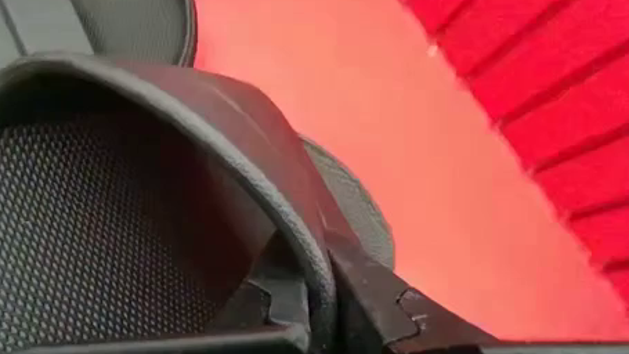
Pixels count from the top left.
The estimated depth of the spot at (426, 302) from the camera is 7.1 cm.
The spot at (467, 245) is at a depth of 22.3 cm.
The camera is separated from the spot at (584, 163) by 22.7 cm.
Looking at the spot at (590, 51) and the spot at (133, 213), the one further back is the spot at (590, 51).
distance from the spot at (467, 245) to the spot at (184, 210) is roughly 14.3 cm
